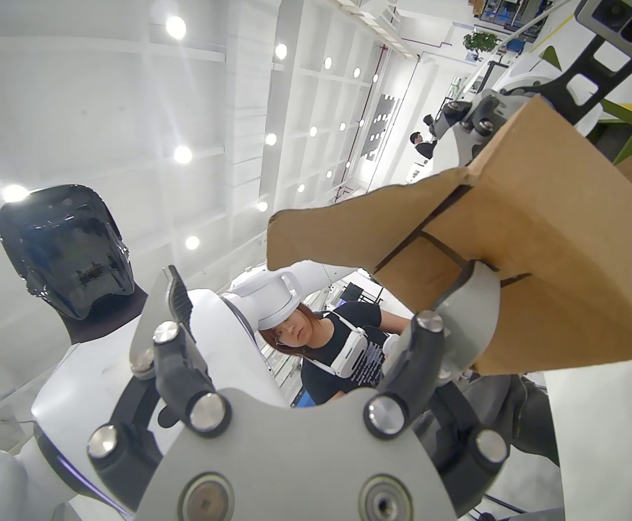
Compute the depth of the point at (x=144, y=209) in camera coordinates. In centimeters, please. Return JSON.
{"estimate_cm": 342.5}
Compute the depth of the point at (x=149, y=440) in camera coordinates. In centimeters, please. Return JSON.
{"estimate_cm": 6.4}
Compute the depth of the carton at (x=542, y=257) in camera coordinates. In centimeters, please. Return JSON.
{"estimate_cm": 7.2}
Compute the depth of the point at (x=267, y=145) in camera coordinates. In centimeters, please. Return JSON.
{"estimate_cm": 455.3}
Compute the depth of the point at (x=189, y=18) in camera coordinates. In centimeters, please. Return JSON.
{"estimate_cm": 285.7}
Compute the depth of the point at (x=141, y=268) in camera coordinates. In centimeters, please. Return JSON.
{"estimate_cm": 375.7}
